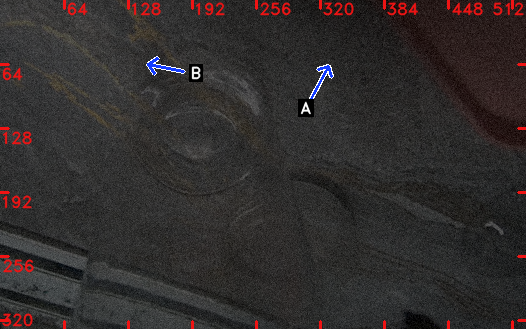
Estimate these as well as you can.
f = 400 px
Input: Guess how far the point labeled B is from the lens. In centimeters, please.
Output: 15.2 centimetres
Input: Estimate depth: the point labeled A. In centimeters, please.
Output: 16.4 centimetres
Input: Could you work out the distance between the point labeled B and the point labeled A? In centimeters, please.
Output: 7.3 centimetres
